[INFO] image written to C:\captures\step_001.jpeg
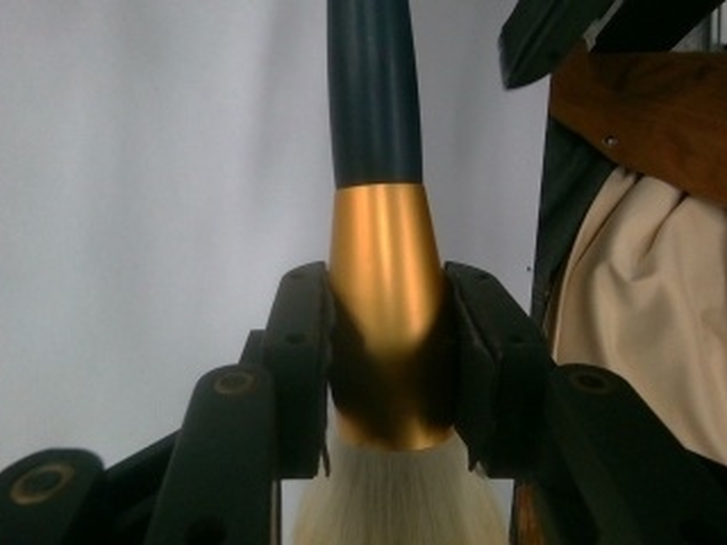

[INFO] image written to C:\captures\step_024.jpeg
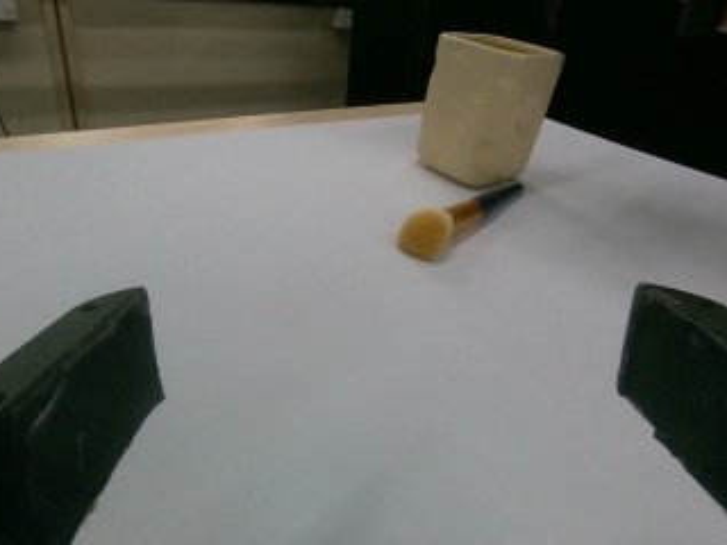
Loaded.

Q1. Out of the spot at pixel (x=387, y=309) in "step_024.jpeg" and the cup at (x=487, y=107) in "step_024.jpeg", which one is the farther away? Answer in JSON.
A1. {"estimate": "cup at (x=487, y=107) in \"step_024.jpeg\""}

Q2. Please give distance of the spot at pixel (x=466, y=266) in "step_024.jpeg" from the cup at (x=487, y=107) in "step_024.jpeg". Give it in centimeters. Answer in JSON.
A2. {"estimate_cm": 14.5}

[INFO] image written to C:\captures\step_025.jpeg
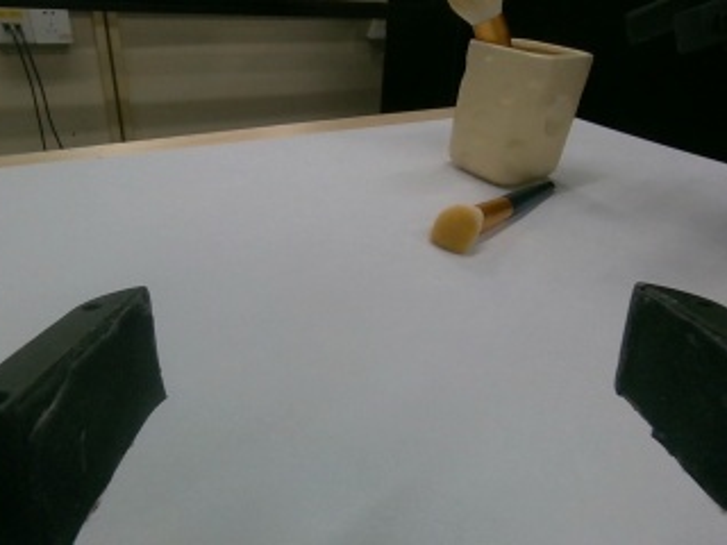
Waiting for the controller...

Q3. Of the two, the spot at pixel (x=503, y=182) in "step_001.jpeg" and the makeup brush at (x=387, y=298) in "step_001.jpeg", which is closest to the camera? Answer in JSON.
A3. {"estimate": "makeup brush at (x=387, y=298) in \"step_001.jpeg\""}

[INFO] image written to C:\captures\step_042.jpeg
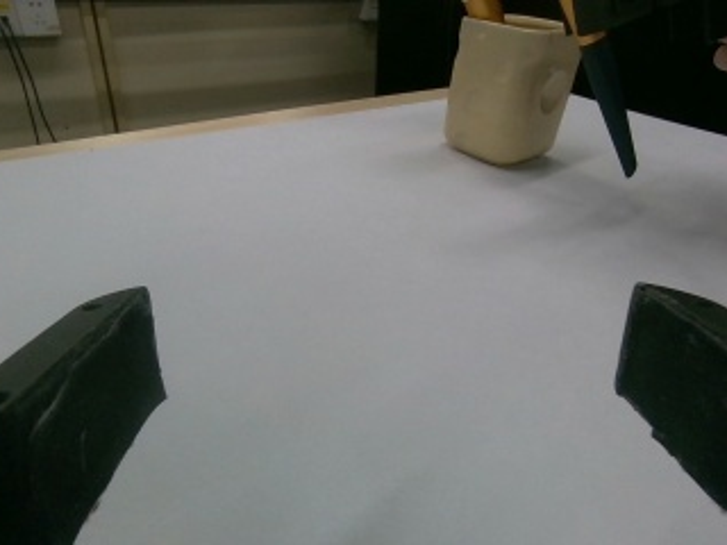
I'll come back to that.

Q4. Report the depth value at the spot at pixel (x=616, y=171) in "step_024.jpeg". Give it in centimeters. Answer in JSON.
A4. {"estimate_cm": 52.4}

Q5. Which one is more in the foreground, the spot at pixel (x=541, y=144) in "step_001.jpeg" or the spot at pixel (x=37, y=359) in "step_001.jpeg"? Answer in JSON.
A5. {"estimate": "spot at pixel (x=37, y=359) in \"step_001.jpeg\""}

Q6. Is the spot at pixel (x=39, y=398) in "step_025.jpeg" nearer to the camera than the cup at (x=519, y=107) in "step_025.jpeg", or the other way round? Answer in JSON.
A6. {"estimate": "spot at pixel (x=39, y=398) in \"step_025.jpeg\""}

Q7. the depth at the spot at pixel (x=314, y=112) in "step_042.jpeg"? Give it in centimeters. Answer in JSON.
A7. {"estimate_cm": 53.3}

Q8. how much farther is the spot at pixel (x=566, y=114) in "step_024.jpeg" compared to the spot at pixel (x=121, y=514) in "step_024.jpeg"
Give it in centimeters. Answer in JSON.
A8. {"estimate_cm": 77.7}

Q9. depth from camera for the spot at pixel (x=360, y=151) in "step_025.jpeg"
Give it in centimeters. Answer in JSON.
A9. {"estimate_cm": 47.9}

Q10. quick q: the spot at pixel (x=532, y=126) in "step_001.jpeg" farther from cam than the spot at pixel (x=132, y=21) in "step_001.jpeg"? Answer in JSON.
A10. {"estimate": true}

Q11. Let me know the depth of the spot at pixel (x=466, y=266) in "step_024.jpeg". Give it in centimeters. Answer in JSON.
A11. {"estimate_cm": 31.0}

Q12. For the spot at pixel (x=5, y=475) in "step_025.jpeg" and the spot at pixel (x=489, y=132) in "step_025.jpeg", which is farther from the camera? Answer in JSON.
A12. {"estimate": "spot at pixel (x=489, y=132) in \"step_025.jpeg\""}

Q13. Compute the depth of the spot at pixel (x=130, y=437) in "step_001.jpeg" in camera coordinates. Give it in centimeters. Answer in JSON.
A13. {"estimate_cm": 16.5}

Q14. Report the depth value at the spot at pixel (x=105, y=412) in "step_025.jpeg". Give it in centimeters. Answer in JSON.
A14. {"estimate_cm": 7.2}

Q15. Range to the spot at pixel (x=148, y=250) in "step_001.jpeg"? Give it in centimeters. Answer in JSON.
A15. {"estimate_cm": 17.3}

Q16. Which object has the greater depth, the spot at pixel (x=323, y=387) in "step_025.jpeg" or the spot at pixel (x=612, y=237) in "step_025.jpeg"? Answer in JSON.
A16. {"estimate": "spot at pixel (x=612, y=237) in \"step_025.jpeg\""}

